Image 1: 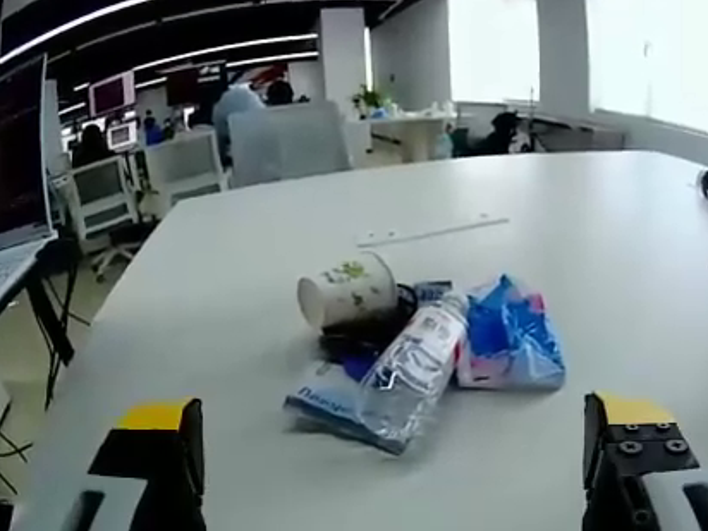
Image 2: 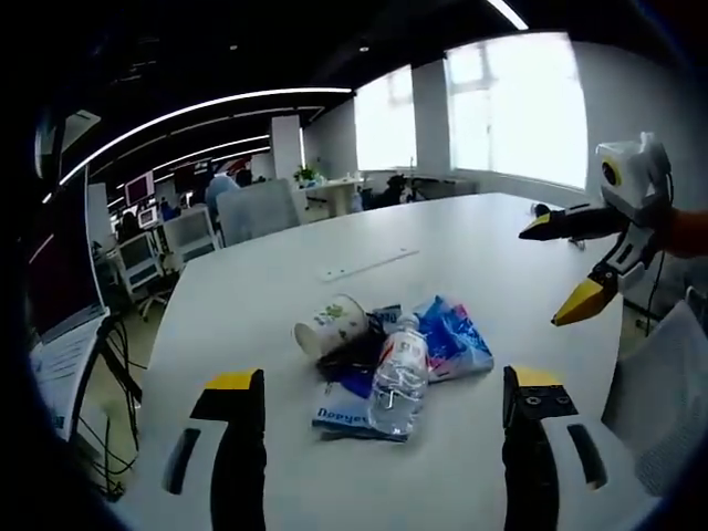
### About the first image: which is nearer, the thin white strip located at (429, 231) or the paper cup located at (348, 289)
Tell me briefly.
Closer: the paper cup

